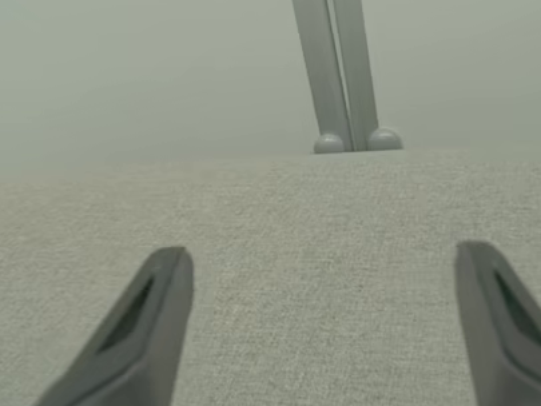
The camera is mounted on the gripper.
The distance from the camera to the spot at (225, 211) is 0.402 metres.
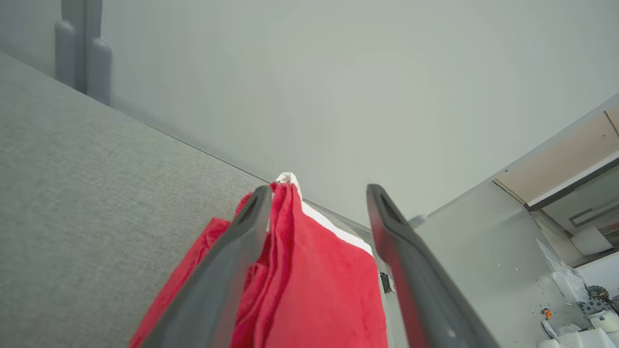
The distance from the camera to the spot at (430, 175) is 0.652 metres.
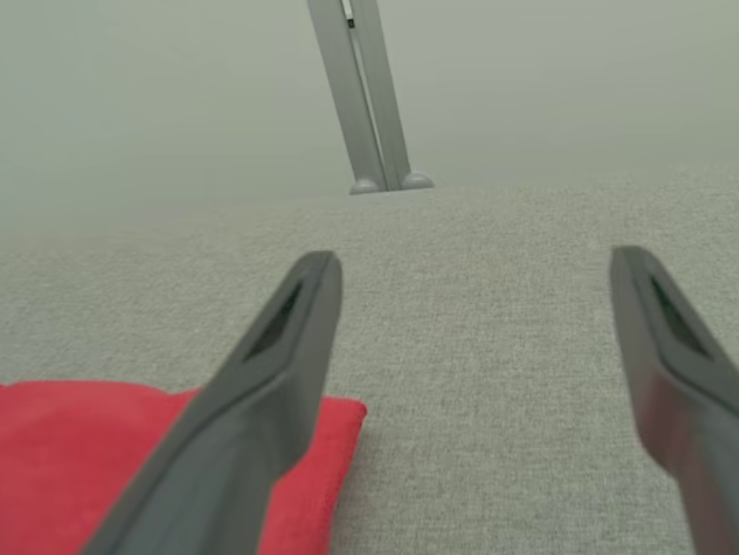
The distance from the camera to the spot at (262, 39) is 0.778 metres.
